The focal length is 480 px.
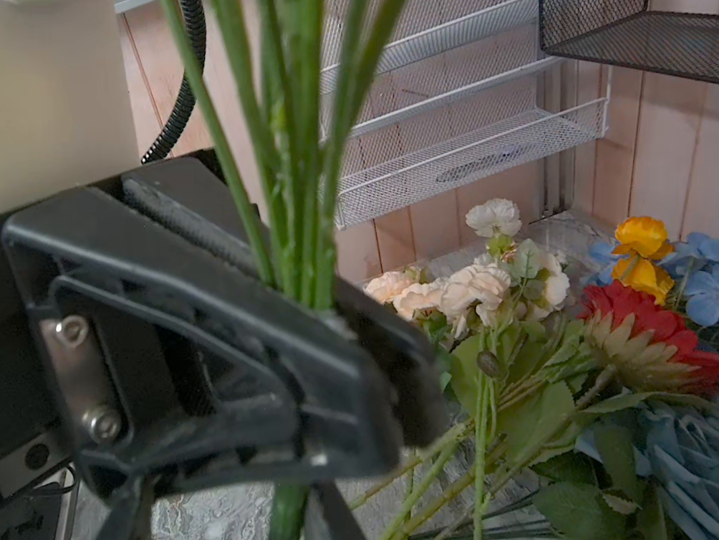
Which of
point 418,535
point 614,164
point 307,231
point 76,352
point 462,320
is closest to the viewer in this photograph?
point 307,231

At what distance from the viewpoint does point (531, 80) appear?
707mm

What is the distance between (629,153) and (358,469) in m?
0.728

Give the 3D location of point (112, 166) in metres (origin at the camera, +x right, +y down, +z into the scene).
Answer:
(-0.065, -0.025, 0.113)

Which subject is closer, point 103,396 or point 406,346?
point 406,346

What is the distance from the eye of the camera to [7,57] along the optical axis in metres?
0.086

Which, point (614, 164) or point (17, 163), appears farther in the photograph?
point (614, 164)

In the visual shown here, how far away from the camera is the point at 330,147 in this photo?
61 mm

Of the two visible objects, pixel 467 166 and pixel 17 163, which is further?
pixel 467 166

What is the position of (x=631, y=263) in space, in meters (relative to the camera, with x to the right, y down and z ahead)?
(0.218, -0.009, 0.488)

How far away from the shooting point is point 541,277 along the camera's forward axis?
54.5 centimetres

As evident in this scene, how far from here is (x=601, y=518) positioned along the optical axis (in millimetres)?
376

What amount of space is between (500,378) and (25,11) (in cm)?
44.3

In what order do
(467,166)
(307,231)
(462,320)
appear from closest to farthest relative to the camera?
(307,231) < (462,320) < (467,166)

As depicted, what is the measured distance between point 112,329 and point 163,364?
0.048ft

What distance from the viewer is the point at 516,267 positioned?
1.772 feet

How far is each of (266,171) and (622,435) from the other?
14.36 inches

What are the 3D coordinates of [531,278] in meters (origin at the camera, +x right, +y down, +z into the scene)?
(0.158, 0.005, 0.543)

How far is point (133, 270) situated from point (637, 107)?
0.712 meters

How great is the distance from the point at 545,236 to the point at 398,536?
1.488 ft

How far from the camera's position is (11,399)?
0.095m

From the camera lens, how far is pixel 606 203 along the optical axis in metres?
0.758

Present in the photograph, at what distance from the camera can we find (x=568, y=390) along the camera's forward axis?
44.3 centimetres
